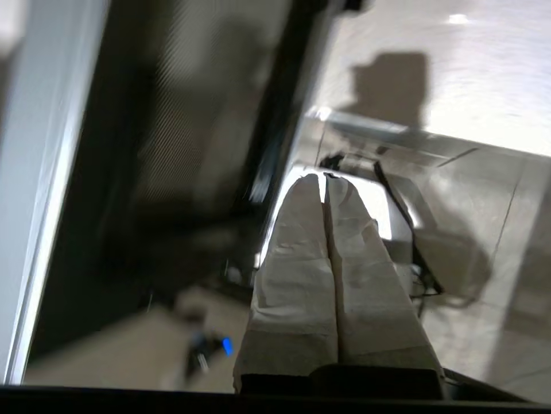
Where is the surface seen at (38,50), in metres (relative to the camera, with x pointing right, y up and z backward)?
(-0.079, 0.052, -0.124)

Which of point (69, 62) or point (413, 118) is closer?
point (69, 62)

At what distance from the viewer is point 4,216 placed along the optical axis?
134mm

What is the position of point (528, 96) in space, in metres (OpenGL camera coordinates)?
(0.229, 0.100, -0.324)

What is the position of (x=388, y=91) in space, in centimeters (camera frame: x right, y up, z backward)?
(11.2, 11.3, -35.9)

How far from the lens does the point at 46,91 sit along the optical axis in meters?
0.124

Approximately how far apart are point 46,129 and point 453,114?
334 mm

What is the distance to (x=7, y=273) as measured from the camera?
136 millimetres

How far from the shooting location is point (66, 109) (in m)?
0.124

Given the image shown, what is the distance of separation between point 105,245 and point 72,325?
37 millimetres

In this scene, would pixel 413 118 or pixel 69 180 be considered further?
pixel 413 118

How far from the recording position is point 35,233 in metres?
0.132

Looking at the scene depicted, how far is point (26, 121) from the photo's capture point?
127 millimetres

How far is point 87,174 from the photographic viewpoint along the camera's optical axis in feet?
0.436

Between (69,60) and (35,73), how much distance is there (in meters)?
0.014

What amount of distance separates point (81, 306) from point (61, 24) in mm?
105

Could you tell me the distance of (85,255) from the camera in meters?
0.144

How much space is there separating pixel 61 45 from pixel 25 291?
0.087 m

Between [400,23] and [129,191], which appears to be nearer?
[129,191]

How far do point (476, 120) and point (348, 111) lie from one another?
120 mm

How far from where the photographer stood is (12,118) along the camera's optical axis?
0.129m
